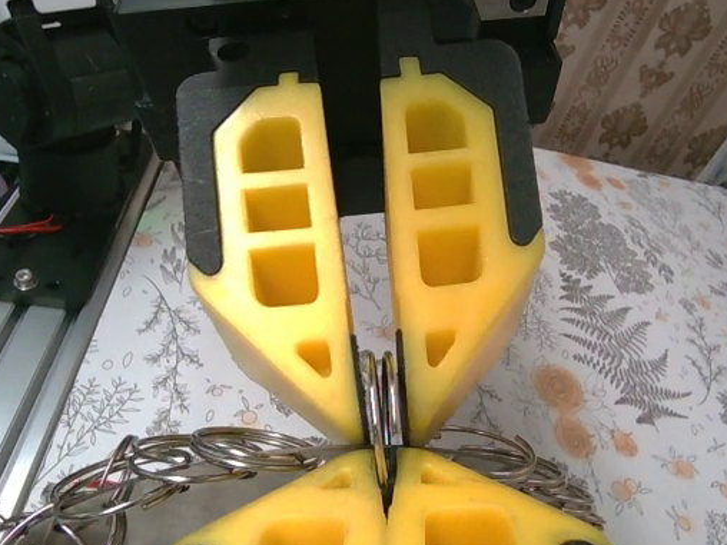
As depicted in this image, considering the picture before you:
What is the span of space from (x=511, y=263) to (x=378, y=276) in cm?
35.4

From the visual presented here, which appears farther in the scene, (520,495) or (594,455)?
(594,455)

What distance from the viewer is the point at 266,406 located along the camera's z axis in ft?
1.126

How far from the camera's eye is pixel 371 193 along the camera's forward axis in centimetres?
15.7

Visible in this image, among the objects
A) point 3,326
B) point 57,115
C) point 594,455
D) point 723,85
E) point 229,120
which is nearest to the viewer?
point 229,120

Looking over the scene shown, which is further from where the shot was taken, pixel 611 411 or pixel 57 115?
pixel 611 411

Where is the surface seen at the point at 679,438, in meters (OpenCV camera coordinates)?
(0.231, 0.121, 0.400)

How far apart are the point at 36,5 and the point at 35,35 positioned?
1.7 centimetres

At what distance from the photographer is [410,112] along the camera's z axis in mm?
103

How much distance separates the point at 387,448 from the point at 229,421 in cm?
26.2

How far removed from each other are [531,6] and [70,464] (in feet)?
0.985

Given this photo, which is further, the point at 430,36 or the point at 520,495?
the point at 430,36

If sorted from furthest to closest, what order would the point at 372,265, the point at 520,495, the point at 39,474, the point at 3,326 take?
the point at 372,265 > the point at 3,326 > the point at 39,474 > the point at 520,495

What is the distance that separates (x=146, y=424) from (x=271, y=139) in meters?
0.261

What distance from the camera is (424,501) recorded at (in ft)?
0.241

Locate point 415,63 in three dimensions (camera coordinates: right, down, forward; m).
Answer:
(0.010, -0.040, 0.105)

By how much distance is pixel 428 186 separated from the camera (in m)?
0.101

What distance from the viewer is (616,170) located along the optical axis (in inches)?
26.86

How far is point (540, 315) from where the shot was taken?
46.1cm

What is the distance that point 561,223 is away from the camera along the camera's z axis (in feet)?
1.858

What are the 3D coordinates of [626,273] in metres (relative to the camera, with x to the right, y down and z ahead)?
(0.253, 0.001, 0.530)

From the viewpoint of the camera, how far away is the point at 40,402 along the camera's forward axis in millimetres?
313

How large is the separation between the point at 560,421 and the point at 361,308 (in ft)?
0.533
